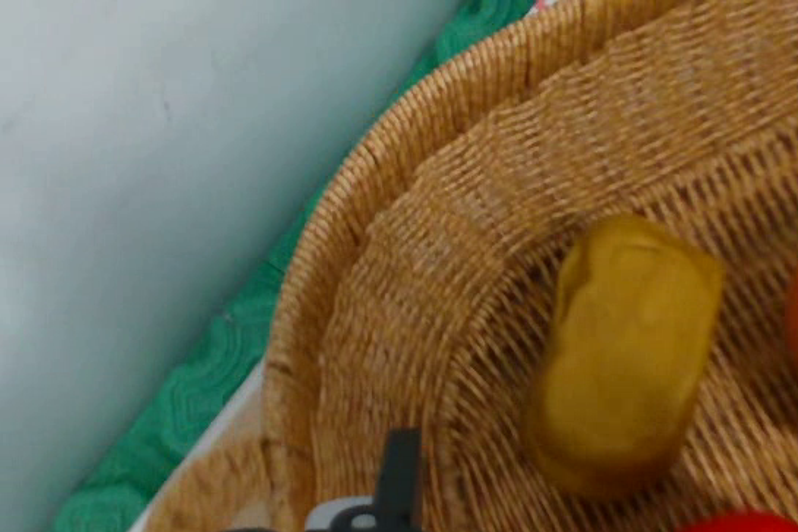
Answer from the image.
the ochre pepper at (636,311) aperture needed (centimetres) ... 4.7
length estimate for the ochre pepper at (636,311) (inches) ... 3.5
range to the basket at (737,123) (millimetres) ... 330
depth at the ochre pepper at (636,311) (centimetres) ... 27.1
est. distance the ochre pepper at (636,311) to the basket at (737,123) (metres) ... 0.105
